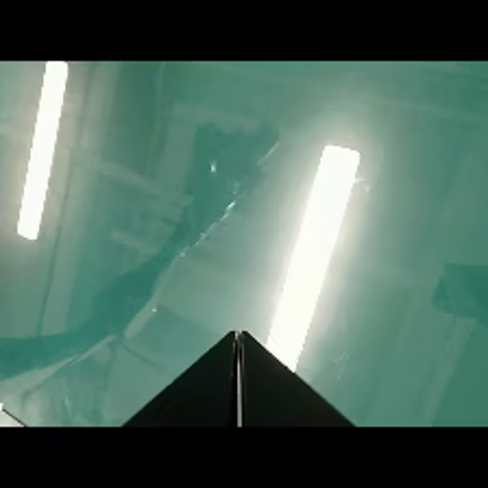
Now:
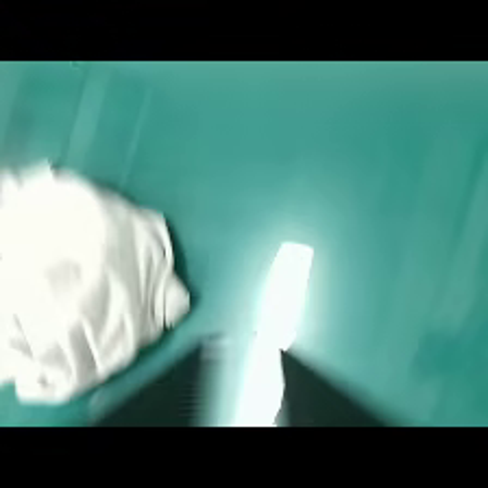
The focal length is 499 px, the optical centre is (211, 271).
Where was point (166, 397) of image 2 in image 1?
on the gripper
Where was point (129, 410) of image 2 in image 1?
on the gripper
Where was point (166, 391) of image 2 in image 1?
on the gripper
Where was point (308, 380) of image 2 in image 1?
on the gripper
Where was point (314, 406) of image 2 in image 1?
on the gripper
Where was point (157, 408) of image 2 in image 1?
on the gripper
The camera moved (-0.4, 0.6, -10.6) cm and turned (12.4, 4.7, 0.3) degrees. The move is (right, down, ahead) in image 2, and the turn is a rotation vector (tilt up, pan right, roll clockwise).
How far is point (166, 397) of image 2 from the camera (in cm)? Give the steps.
Same point in image 1: it moves with the camera, so can't triangulate
Depth by eye ≈ 11.9 cm
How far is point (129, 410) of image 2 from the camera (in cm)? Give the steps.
Same point in image 1: it moves with the camera, so can't triangulate
Depth by eye ≈ 11.3 cm
